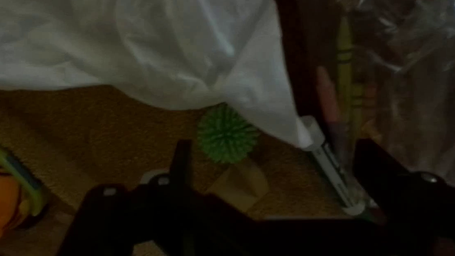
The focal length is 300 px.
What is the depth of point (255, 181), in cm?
20.1
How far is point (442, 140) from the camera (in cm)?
17.0
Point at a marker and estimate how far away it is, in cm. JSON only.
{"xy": [319, 149], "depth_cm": 19.9}
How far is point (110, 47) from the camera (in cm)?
14.6
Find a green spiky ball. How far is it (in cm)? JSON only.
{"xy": [228, 136], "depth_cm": 18.4}
